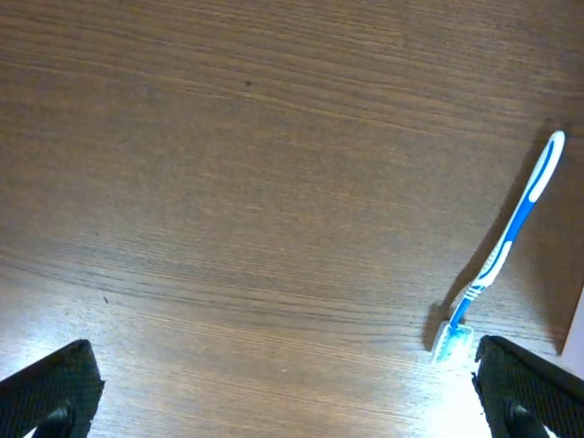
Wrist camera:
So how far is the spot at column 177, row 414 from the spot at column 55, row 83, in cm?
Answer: It's about 28.3 centimetres.
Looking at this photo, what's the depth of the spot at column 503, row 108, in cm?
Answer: Approximately 26.7 centimetres.
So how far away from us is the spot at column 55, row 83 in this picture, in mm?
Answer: 281 millimetres or so.
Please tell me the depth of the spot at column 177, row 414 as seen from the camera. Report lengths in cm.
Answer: 34.3 centimetres.
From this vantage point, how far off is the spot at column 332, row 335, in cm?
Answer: The spot at column 332, row 335 sits about 31.5 centimetres away.
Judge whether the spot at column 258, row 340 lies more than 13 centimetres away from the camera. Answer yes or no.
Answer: yes
